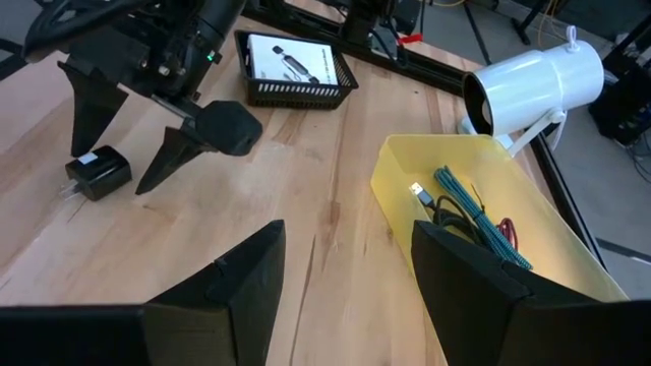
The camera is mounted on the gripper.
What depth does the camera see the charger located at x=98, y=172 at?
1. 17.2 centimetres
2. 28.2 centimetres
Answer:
2
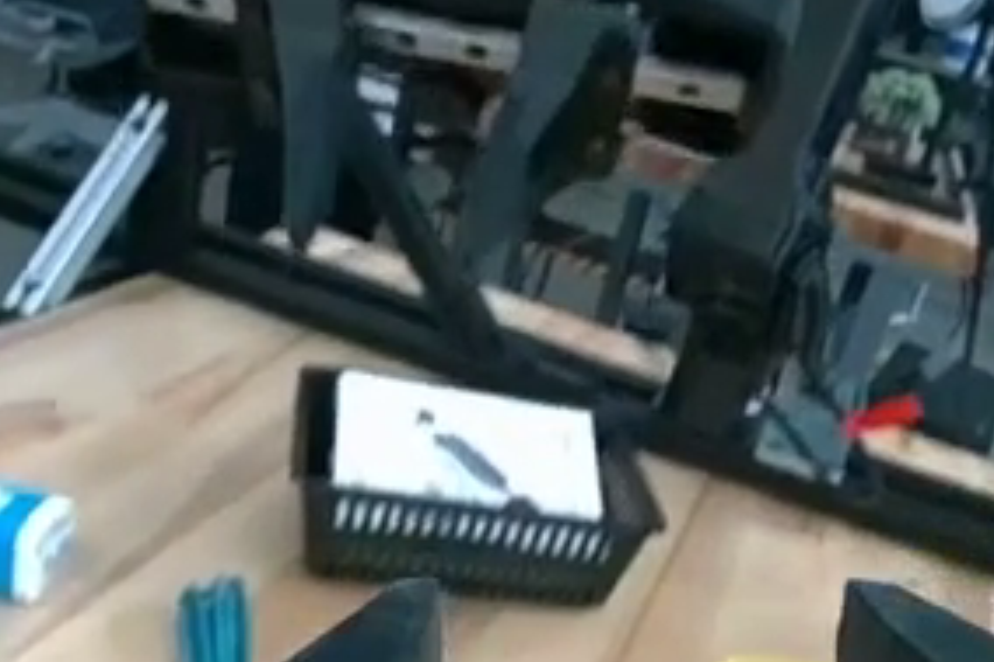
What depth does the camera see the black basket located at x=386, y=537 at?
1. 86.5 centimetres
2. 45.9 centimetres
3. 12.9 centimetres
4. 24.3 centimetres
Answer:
2
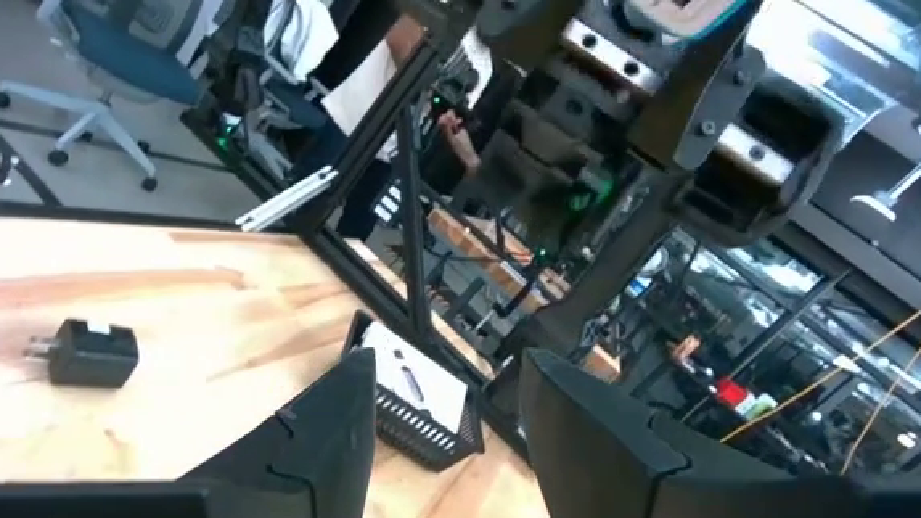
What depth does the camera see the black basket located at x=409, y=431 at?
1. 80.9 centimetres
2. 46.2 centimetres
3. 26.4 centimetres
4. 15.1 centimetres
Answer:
2
